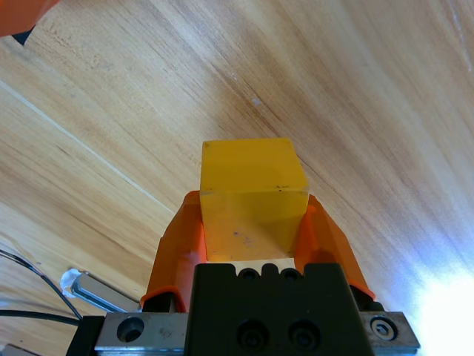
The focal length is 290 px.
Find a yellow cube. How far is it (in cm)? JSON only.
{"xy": [254, 183], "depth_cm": 11.3}
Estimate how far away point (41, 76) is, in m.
0.161
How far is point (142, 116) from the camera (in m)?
0.173
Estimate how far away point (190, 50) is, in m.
0.151
